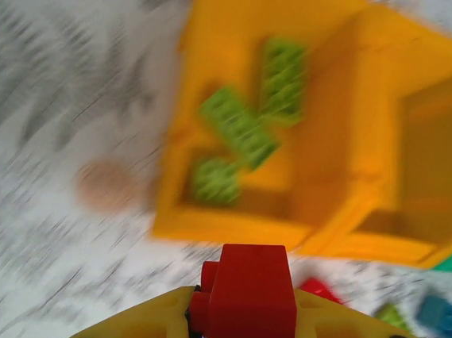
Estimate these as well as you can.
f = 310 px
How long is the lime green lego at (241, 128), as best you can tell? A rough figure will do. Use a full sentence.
At full length, the lime green lego at (241, 128) measures close to 0.06 m.

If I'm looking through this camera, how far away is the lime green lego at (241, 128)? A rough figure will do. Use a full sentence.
The estimated depth of the lime green lego at (241, 128) from the camera is 0.23 m.

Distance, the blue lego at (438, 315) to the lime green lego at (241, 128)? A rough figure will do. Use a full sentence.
In the real scene, the blue lego at (438, 315) and the lime green lego at (241, 128) are separated by 0.25 m, point to point.

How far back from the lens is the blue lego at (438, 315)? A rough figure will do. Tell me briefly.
The blue lego at (438, 315) sits 0.29 m from the camera.

